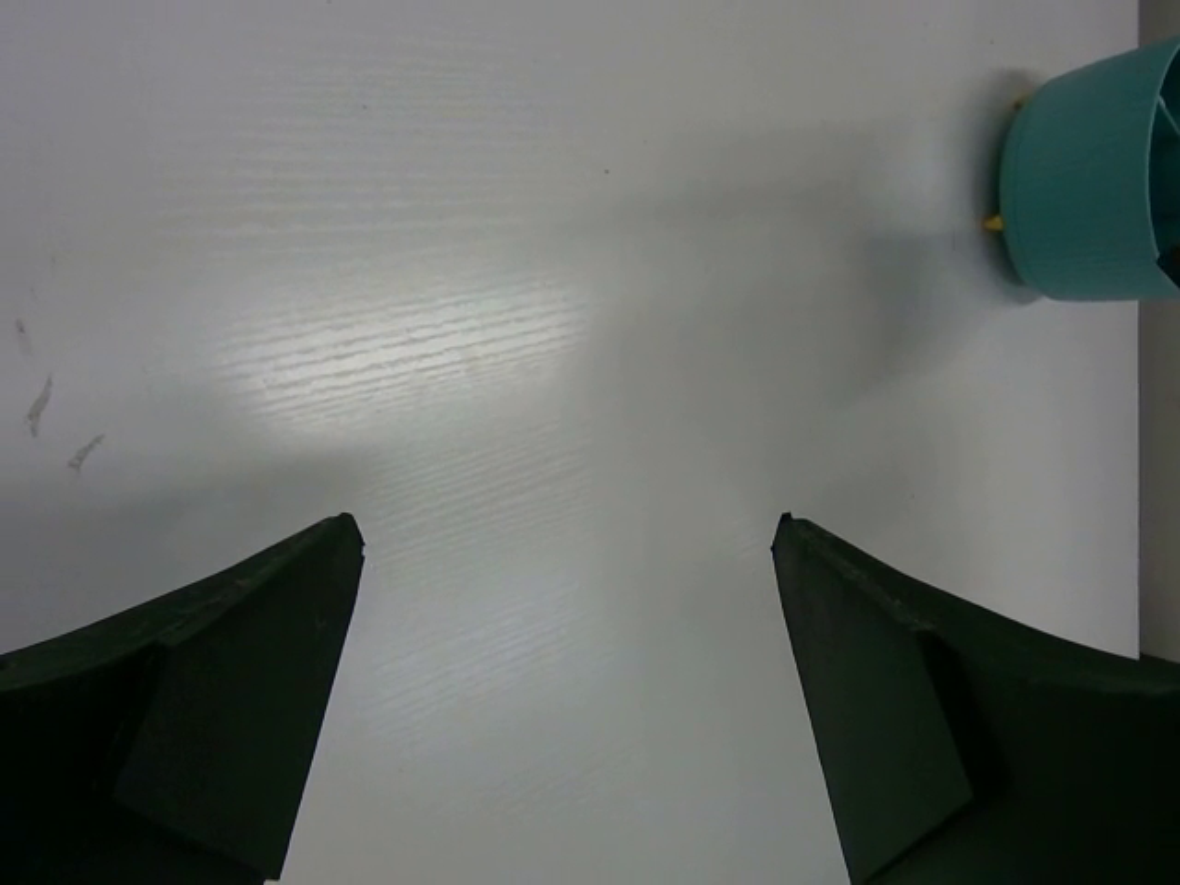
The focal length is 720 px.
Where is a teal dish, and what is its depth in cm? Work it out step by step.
Position in the image: (1096, 174)
Edges: (1088, 65), (1088, 299)
Span in the image = 299 - 65 = 234 px
Physical span ≈ 13.7 cm
Distance from the camera = focal length · physical span / span in the image = 720 · 13.7 / 234 = 42.2 cm
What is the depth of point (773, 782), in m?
0.400
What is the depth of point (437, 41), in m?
0.262
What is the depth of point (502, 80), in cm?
27.7
